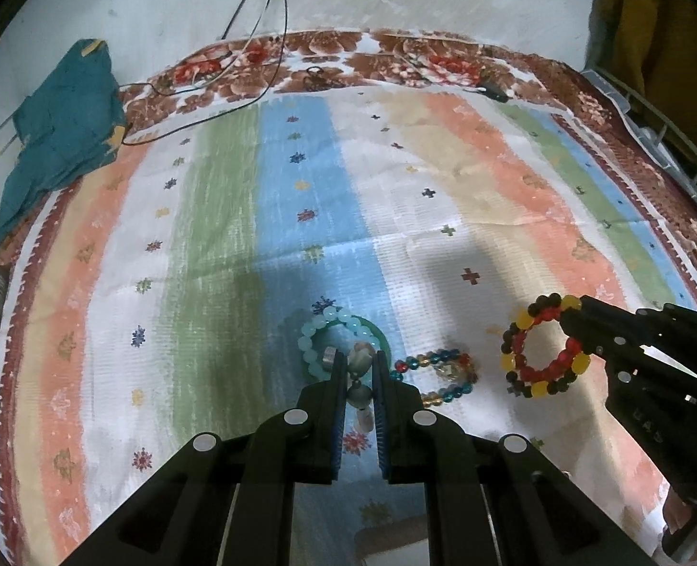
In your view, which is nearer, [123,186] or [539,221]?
[539,221]

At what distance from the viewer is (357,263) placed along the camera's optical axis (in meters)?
0.277

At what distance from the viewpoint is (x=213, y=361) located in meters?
0.222

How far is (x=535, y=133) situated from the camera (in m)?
0.467

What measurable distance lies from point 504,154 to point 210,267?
45.4 cm

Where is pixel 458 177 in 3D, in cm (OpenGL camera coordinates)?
(14.4, 14.0, -35.2)

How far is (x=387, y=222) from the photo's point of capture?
0.304 m

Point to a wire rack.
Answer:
[665,133]

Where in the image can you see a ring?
[541, 353]

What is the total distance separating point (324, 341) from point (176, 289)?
15.9 cm

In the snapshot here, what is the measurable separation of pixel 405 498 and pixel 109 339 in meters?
0.307

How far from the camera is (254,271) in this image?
0.274m

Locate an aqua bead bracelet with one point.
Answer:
(325, 322)

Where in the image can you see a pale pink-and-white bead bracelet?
(360, 396)

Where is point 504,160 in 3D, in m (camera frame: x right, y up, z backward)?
(0.244, 0.196, -0.387)

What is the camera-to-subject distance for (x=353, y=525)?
0.158 metres

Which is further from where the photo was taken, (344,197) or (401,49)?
(401,49)

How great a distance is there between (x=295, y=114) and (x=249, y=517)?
528mm

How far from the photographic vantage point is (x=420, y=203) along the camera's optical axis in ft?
1.047

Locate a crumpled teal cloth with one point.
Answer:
(62, 133)

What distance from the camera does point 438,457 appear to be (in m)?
0.059

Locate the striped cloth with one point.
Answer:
(306, 190)

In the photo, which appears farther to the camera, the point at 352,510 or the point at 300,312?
the point at 300,312
